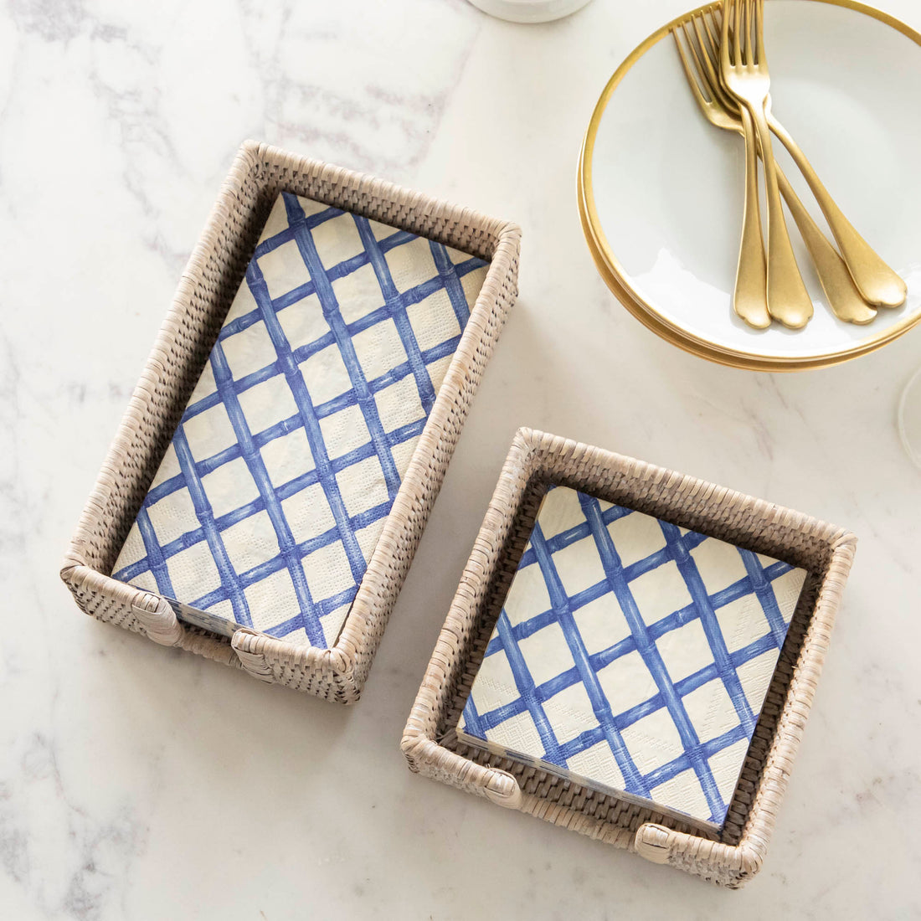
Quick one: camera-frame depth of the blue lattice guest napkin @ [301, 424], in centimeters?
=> approximately 73.8 centimeters
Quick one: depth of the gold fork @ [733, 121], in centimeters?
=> approximately 74.9 centimeters
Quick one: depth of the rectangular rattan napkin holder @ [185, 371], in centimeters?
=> approximately 75.8 centimeters
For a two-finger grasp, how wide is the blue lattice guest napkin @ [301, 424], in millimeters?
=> approximately 101 millimeters
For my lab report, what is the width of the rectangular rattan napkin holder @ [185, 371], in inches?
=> approximately 5.5 inches
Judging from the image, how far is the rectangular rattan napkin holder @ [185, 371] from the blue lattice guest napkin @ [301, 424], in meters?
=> approximately 0.064 meters
